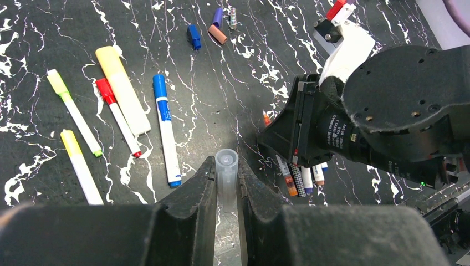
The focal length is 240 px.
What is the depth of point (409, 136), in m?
0.133
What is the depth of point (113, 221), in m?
0.032
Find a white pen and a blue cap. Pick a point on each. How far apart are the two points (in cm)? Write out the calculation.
White pen: pixel (103, 86), depth: about 28.7 cm
Blue cap: pixel (159, 77), depth: about 30.9 cm
Offset across the image: about 6.3 cm
Depth offset = 30.9 - 28.7 = 2.2 cm
Straight-line distance = sqrt(offset across the image^2 + depth offset^2) = sqrt(6.3^2 + 2.2^2) = 6.7 cm
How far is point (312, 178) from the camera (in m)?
0.362
